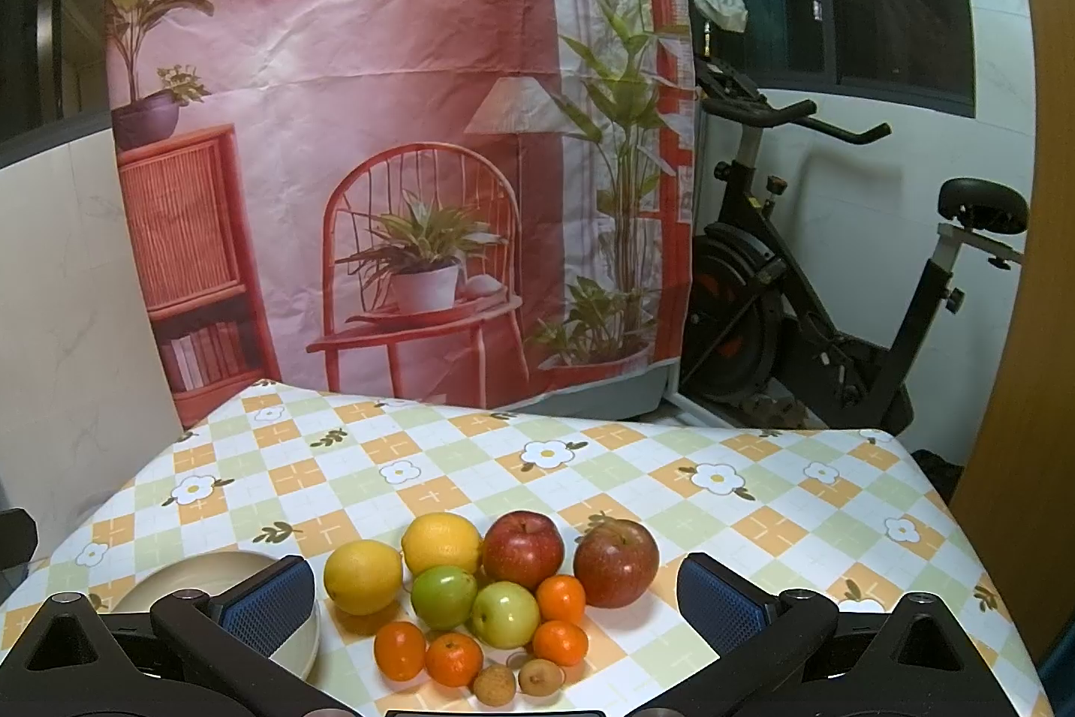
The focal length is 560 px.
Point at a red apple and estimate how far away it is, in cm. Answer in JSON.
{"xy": [522, 544], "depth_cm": 39.5}
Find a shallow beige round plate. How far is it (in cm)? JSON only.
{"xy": [210, 571], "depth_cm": 42.5}
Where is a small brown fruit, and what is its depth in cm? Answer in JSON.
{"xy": [493, 686], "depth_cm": 32.5}
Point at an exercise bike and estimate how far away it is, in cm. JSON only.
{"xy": [744, 344], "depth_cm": 138.4}
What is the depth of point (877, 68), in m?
1.050
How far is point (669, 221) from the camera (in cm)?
127.2
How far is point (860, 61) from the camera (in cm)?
108.6
